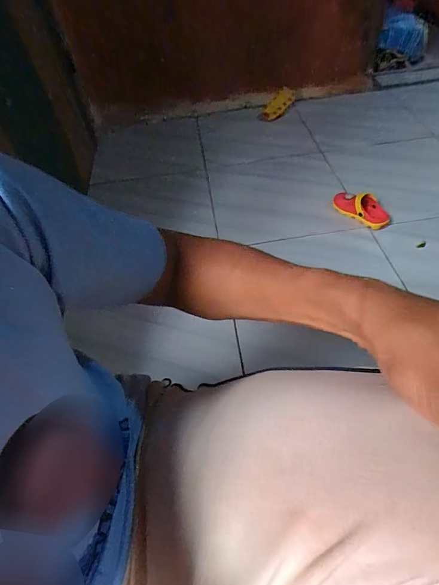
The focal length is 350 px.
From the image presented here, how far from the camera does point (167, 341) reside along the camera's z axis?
771mm

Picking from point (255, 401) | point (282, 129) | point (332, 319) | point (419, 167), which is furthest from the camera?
point (282, 129)

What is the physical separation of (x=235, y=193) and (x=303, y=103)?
0.595m

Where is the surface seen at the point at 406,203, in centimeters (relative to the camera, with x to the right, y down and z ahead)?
(53.9, -25.8, 100.3)

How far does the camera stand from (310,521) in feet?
0.682

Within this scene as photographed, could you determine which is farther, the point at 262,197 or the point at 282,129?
the point at 282,129

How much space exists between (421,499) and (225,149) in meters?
1.313

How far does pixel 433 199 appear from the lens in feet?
3.223

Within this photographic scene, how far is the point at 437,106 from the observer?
1181 millimetres

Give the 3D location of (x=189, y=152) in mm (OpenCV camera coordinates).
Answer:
(-110, -511, 1267)

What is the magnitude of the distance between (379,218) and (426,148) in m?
0.361

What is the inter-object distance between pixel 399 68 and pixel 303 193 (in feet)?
2.389

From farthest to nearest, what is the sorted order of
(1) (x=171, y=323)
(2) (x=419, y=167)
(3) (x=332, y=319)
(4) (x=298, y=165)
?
(4) (x=298, y=165), (2) (x=419, y=167), (1) (x=171, y=323), (3) (x=332, y=319)

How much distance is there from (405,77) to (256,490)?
5.204 feet

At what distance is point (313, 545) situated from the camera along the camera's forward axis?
0.681 ft

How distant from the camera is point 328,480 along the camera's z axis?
198 millimetres

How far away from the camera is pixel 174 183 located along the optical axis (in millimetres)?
1204

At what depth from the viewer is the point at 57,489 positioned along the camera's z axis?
25.9 centimetres

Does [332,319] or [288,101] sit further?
[288,101]

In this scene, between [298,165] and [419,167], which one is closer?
[419,167]

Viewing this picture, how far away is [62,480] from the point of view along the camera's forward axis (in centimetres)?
26.1

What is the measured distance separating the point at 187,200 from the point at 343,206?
482mm

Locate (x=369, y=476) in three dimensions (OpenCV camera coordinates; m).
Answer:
(0.079, 0.097, 0.183)
